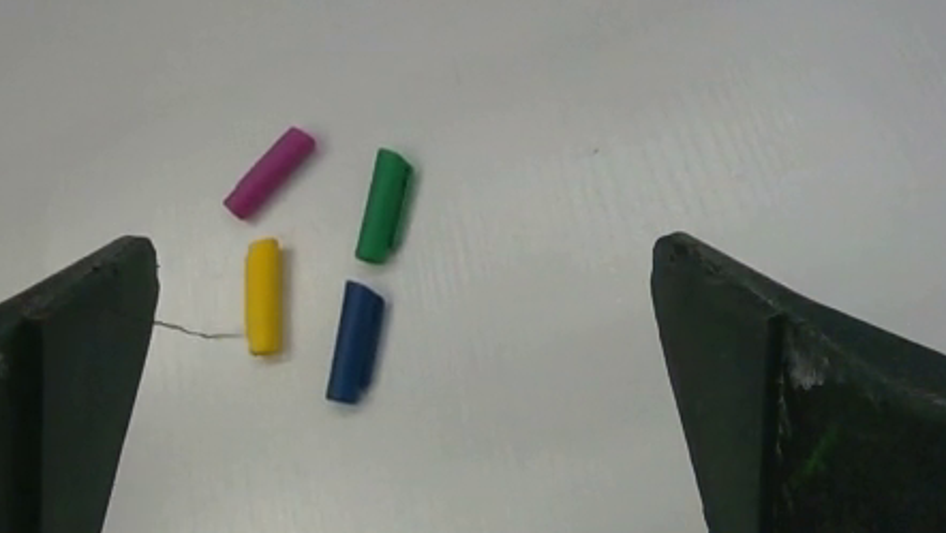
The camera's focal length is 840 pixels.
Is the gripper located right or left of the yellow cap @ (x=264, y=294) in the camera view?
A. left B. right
B.
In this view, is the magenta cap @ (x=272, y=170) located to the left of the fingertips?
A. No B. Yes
B.
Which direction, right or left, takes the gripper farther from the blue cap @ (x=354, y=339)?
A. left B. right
B.
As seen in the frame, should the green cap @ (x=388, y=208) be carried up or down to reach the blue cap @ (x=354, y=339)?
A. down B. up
A.
